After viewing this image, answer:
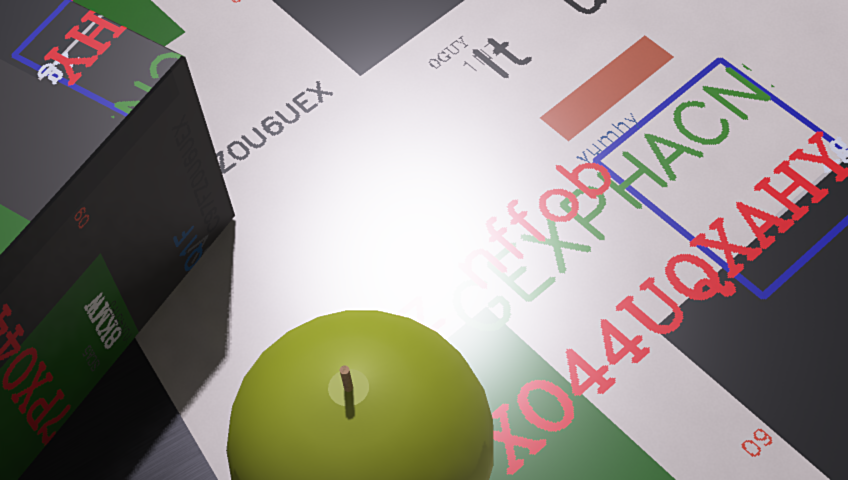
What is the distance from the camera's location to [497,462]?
42.4cm

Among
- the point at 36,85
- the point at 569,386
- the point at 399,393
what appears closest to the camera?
the point at 399,393

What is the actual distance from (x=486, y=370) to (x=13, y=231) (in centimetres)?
15.2

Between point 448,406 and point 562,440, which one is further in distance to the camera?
point 562,440

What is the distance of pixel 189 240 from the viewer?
45.5 centimetres

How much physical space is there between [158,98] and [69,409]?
106mm

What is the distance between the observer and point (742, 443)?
0.42 m

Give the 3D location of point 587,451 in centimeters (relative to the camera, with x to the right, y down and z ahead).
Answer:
(5.0, 6.4, 42.4)

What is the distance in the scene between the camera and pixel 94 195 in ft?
1.30

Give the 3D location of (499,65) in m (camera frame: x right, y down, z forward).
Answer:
(0.027, -0.063, 0.506)

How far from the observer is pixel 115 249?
0.42 meters

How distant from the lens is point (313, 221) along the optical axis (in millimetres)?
474

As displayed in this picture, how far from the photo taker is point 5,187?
0.38m

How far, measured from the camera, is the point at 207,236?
465mm

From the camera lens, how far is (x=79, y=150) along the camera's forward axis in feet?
1.27

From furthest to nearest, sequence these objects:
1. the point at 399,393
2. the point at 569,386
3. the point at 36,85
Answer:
1. the point at 569,386
2. the point at 36,85
3. the point at 399,393

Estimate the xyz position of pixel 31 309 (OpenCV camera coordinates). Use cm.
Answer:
(-11.1, 2.0, 39.3)

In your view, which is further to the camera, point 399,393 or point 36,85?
point 36,85

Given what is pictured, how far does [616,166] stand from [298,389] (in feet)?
0.54

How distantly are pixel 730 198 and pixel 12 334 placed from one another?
9.30 inches

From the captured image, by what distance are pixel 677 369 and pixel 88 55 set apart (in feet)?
0.67

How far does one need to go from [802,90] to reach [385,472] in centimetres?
22.7
